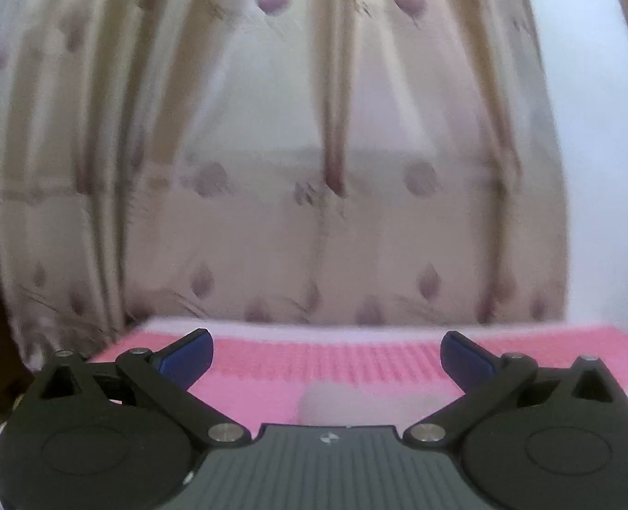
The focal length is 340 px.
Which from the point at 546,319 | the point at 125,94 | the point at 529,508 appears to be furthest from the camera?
the point at 546,319

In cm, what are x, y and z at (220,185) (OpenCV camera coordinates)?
(-20.3, -14.9, 72.0)

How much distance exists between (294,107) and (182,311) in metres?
0.529

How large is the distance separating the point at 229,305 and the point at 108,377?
70.3 cm

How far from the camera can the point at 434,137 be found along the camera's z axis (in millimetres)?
685

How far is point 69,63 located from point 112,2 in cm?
20.3

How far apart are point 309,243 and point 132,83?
1.790 feet

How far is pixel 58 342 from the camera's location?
77.7 cm

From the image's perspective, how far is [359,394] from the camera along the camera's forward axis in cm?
46.7

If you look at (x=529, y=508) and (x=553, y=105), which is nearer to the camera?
(x=529, y=508)

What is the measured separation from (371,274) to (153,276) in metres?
0.491

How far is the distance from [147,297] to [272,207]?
0.363 m

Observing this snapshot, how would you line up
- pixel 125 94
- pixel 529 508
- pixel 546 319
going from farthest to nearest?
pixel 546 319 > pixel 125 94 > pixel 529 508

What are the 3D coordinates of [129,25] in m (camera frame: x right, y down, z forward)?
(-0.454, -0.550, 0.606)

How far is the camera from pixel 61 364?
7.6cm

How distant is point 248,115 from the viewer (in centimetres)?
69.6

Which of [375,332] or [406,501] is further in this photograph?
[375,332]

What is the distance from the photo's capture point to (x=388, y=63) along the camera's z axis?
662mm

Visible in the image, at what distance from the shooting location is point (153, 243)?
0.711 metres

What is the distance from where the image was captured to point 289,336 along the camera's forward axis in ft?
2.300

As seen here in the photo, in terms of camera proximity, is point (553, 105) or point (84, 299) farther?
point (84, 299)

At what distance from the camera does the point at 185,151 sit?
70.3 centimetres

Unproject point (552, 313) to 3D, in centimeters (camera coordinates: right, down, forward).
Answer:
(60.9, 15.2, 72.5)
